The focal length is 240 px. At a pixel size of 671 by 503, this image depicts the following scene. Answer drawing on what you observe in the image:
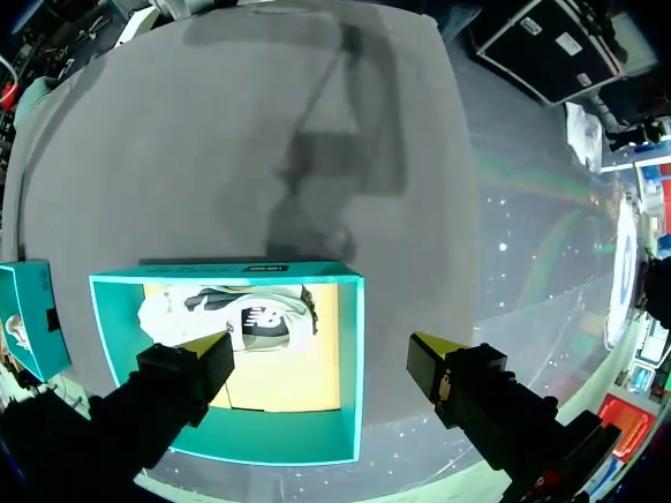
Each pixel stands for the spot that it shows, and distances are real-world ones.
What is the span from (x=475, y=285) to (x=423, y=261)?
139mm

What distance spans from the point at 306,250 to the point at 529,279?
5.695ft

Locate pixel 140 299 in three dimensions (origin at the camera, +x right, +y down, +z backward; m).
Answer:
(-0.349, 0.087, -0.327)

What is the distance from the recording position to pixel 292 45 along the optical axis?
35.1cm

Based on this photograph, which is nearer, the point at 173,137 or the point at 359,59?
the point at 173,137

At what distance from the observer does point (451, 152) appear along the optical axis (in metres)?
0.408

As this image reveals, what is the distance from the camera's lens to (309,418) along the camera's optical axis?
37.1 cm

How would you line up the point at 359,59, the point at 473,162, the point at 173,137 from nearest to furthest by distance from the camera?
the point at 173,137 → the point at 359,59 → the point at 473,162

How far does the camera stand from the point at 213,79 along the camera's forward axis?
0.337 meters

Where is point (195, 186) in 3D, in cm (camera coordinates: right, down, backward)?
(-23.5, -10.9, -35.1)

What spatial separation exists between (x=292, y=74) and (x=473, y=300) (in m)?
0.560

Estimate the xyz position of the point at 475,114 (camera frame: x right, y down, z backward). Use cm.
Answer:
(91.2, -88.0, -120.9)

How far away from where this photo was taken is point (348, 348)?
30.4cm

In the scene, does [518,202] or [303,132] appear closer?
[303,132]

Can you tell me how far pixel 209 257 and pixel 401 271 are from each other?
323 millimetres

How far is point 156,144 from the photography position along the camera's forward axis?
333mm

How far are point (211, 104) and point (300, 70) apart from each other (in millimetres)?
175

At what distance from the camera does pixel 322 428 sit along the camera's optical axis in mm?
345

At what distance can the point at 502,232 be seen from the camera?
1262 millimetres

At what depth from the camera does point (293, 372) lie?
1.259 feet

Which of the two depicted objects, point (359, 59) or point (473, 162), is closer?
point (359, 59)

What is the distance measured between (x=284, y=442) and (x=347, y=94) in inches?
24.05

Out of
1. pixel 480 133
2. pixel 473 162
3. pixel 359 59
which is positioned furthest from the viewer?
pixel 480 133
